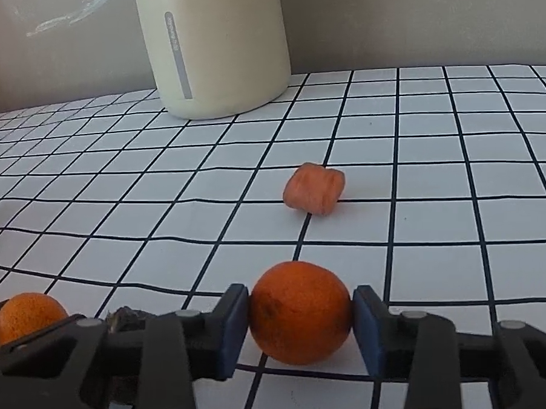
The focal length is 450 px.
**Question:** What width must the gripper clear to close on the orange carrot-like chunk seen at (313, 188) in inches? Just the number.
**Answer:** 1.1

